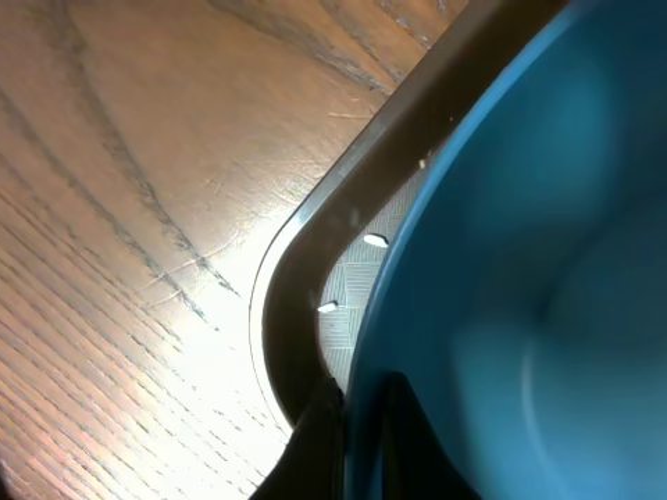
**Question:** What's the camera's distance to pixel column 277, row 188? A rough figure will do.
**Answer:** Close to 13 cm.

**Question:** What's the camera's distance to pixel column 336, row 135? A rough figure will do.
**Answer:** Close to 12 cm.

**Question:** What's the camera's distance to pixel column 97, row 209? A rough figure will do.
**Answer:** Close to 14 cm.

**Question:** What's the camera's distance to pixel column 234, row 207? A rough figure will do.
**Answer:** Close to 13 cm.

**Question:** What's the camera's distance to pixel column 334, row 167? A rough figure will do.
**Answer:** Close to 12 cm.

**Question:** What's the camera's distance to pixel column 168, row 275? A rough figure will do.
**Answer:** Close to 14 cm.

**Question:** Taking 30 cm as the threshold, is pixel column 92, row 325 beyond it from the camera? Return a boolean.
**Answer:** False

